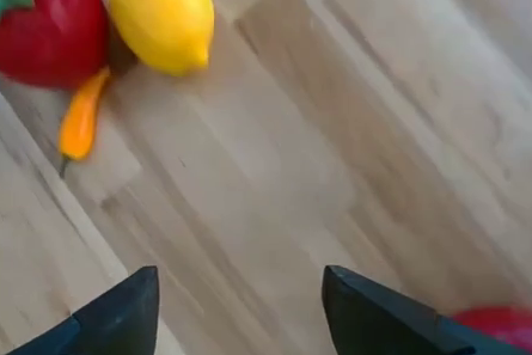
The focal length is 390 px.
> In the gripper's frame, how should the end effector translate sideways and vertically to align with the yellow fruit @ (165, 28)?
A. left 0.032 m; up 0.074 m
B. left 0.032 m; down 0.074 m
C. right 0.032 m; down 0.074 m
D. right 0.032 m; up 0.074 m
A
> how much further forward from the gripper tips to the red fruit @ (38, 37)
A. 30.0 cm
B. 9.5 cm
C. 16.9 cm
B
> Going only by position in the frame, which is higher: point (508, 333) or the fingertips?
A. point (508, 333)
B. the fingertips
B
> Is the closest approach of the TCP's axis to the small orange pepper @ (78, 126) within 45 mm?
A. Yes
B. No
B
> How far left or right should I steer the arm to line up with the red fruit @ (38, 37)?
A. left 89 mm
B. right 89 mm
A
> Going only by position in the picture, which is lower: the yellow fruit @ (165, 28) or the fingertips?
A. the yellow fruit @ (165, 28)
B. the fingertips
B
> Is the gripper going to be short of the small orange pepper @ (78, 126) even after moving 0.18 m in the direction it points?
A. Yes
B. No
B
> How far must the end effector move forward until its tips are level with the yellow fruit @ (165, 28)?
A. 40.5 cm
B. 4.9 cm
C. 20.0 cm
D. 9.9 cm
D
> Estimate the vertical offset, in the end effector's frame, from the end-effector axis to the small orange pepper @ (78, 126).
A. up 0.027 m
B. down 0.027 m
A
